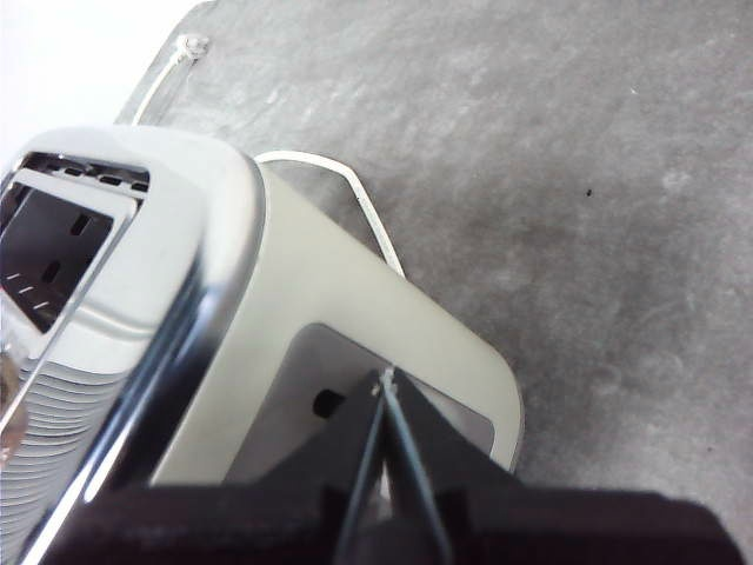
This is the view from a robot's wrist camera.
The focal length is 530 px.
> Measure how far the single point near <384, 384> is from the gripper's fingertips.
0.7 centimeters
